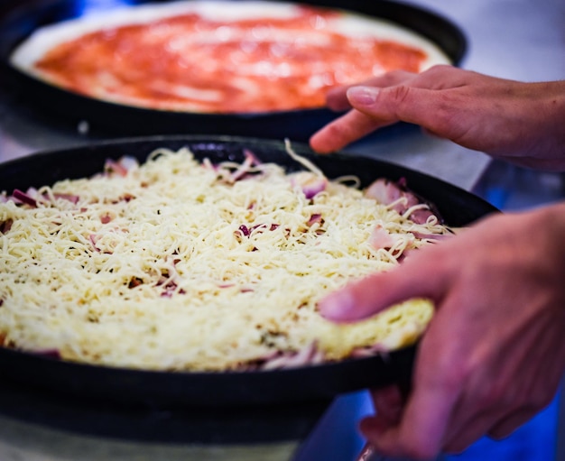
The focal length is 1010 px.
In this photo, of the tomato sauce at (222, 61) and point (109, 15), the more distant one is point (109, 15).
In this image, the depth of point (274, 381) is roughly 0.340 m.
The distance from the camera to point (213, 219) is 0.431 m.
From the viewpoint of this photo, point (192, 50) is 0.733 m away.
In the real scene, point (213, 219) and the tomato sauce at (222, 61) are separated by 0.294 m, point to point.
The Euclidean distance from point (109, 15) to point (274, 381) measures 0.544 m.
